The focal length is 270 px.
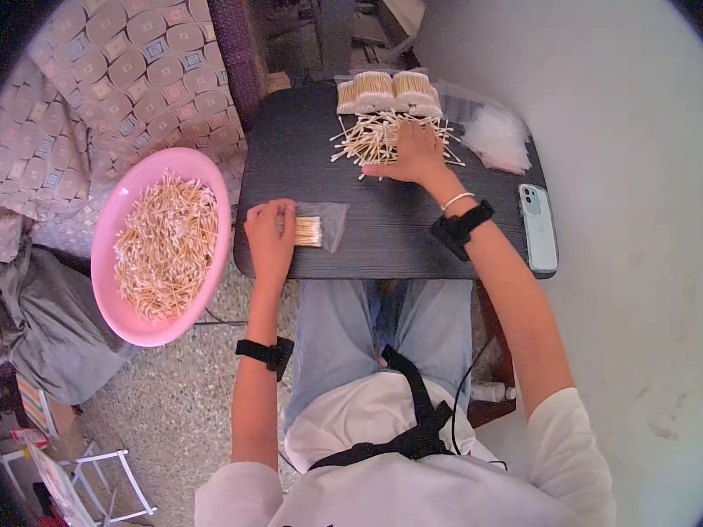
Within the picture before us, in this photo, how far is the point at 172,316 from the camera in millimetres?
387

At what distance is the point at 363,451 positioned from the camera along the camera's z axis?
12.76 inches

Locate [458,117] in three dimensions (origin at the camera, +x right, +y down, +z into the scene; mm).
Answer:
(204, -292, 444)

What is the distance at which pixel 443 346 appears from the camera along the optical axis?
45.3cm

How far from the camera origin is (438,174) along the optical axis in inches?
12.07

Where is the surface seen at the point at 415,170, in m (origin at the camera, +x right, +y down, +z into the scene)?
(0.081, -0.122, 0.327)

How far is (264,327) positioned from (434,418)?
0.291 metres

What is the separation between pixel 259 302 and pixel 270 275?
3.8 centimetres

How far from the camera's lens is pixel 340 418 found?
1.208 ft

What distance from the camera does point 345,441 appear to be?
34.1 centimetres

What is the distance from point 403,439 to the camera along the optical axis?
32.6 centimetres

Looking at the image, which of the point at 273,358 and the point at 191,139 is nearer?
the point at 273,358

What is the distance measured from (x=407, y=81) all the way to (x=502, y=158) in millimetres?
225

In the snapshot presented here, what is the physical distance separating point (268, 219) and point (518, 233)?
0.412 m

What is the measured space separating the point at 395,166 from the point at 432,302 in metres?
0.258

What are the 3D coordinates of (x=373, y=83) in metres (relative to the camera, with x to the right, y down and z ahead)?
(0.034, -0.315, 0.392)

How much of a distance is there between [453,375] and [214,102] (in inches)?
26.46

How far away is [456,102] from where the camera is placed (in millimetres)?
450

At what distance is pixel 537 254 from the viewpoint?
0.394 meters
